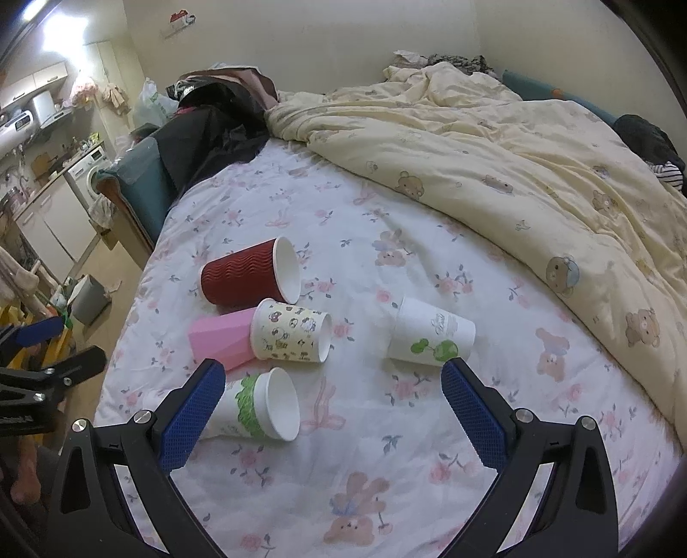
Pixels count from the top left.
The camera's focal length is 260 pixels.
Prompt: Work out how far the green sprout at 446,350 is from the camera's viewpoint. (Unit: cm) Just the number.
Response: 22.8

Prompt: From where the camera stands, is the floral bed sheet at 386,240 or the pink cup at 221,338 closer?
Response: pink cup

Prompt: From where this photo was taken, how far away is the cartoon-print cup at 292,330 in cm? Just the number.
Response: 25.3

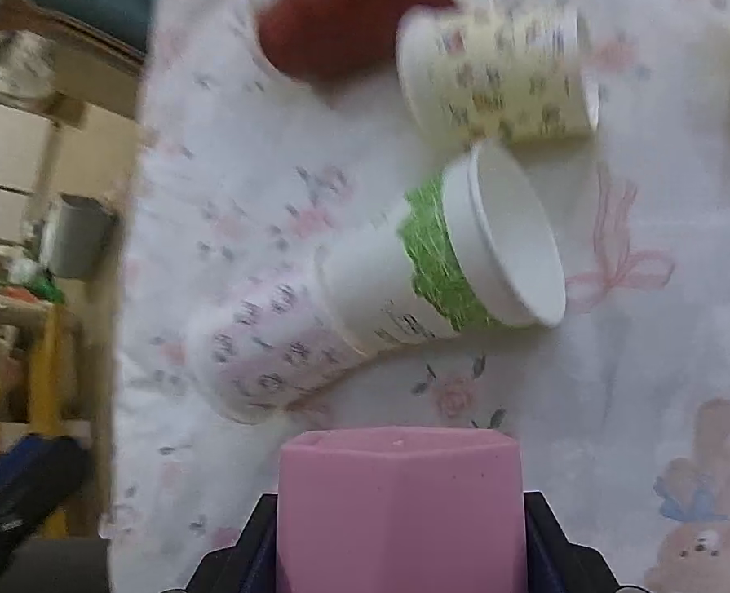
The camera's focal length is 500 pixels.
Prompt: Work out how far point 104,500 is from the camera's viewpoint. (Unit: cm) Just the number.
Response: 129.7

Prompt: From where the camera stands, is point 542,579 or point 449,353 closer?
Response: point 542,579

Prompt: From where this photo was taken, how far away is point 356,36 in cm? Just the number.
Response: 24.3

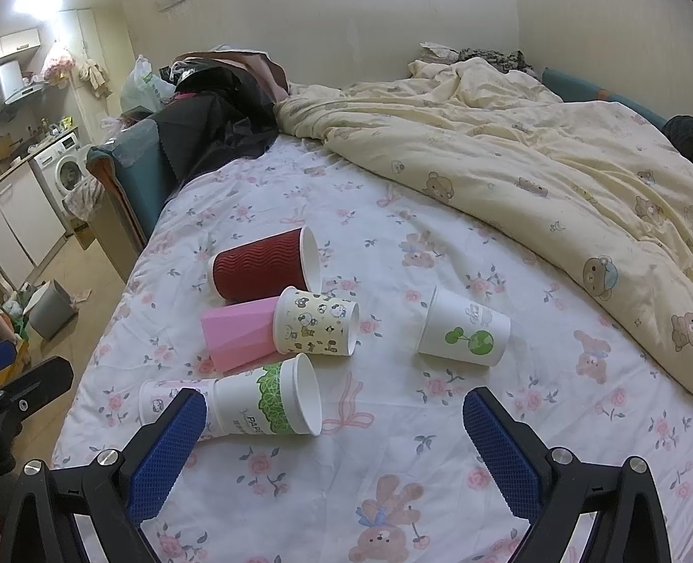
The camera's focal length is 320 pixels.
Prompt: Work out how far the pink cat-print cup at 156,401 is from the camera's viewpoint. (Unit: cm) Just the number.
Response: 21.7

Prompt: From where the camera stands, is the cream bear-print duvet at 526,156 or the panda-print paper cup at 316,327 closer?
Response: panda-print paper cup

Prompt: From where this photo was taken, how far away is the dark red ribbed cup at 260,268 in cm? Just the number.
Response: 34.2

